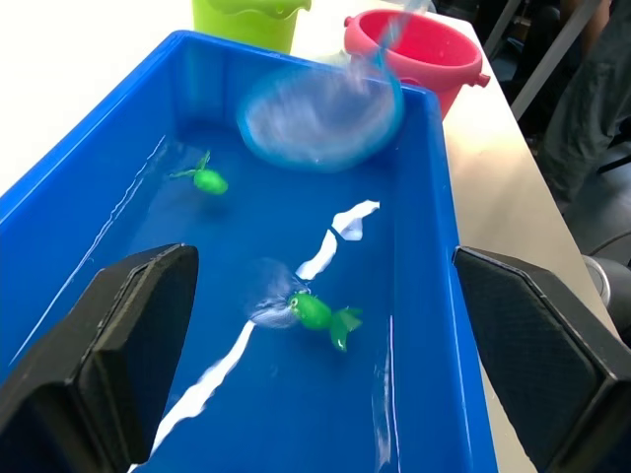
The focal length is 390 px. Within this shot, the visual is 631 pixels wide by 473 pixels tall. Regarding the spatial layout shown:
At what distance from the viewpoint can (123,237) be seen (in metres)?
0.203

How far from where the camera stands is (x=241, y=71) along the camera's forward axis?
0.819ft

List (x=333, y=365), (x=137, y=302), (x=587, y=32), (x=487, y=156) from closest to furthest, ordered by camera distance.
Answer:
(x=137, y=302) < (x=333, y=365) < (x=487, y=156) < (x=587, y=32)

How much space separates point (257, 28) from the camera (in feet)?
0.978

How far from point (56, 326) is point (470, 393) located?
0.339ft

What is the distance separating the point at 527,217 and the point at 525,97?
106.0cm

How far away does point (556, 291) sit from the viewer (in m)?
0.070

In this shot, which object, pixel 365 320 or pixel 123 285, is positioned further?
pixel 365 320

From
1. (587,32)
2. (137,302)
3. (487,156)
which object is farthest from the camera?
(587,32)

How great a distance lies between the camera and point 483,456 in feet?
0.320

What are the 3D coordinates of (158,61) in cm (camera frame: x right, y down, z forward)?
(-9.0, -10.3, 22.4)

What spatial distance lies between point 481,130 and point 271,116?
0.273m

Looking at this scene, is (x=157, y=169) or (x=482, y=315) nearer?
(x=482, y=315)

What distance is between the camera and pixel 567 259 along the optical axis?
0.293m

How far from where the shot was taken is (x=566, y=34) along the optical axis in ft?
3.330

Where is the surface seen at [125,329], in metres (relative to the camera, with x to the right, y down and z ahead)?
(-0.029, 0.014, 0.060)

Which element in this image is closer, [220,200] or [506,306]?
[506,306]

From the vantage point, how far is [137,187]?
0.226 metres

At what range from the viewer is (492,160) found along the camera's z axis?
38.1 cm

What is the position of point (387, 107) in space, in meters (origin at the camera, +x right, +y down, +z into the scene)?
(0.045, -0.078, 0.231)

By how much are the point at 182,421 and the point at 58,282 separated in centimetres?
8.5

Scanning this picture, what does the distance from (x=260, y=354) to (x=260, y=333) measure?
0.010 m

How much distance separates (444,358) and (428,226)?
0.230ft
